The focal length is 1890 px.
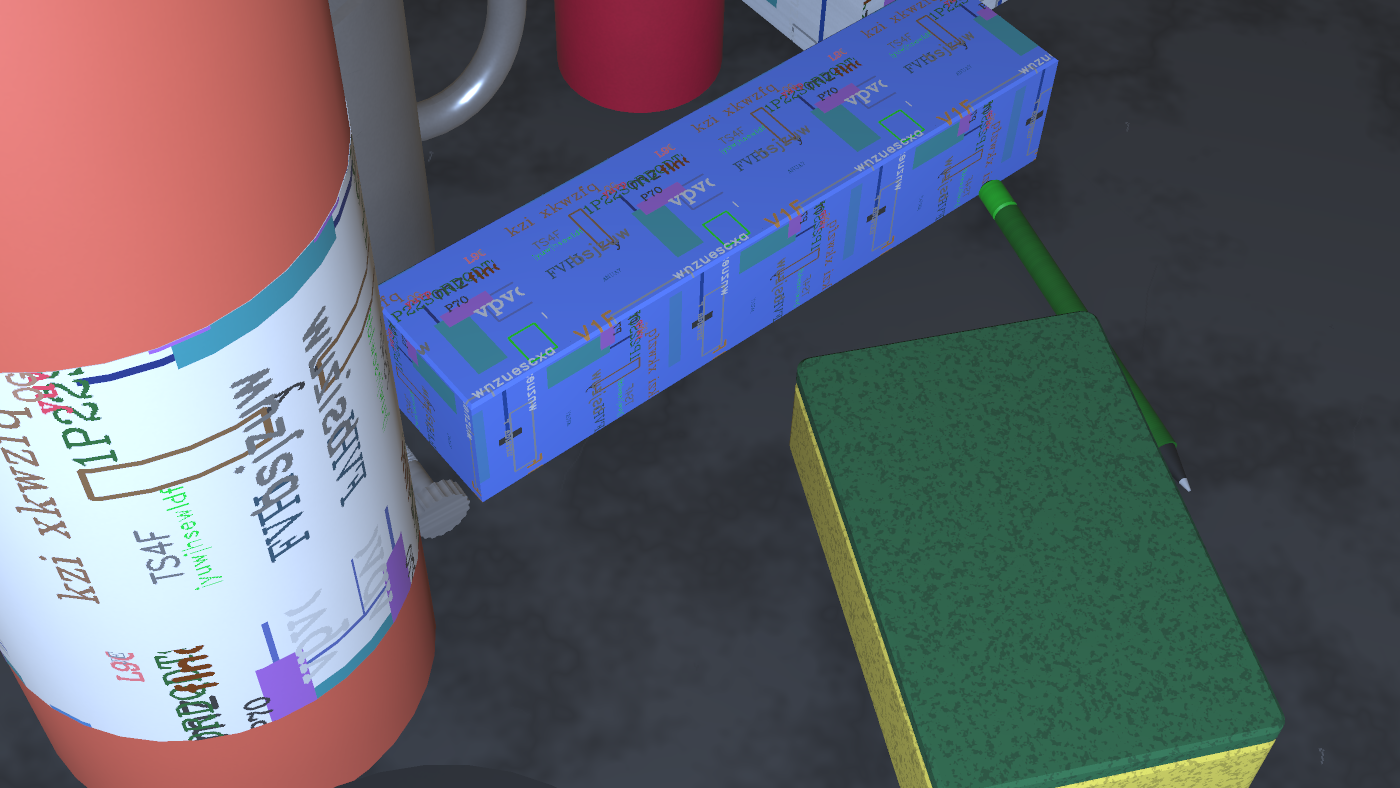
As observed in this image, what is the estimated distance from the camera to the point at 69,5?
0.744 feet

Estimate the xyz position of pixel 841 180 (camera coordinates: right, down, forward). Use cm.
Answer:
(3.5, -5.2, 46.2)

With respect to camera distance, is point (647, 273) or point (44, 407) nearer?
point (44, 407)

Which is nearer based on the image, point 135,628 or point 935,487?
point 135,628

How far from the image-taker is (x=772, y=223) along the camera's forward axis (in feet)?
1.486

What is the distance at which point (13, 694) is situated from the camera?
0.414 m

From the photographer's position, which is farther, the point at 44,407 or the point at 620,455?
the point at 620,455

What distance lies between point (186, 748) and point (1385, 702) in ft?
0.846

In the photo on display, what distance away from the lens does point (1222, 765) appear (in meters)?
0.387

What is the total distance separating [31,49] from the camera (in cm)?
22.9

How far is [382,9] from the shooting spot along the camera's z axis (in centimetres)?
41.1

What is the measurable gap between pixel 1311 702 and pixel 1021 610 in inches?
3.02

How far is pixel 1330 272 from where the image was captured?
0.498m

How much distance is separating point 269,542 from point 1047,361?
0.193 m

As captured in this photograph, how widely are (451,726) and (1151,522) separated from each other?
15.8 centimetres

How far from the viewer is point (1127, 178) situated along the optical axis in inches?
20.37

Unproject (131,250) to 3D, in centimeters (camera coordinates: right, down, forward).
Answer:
(-7.8, -2.0, 26.0)
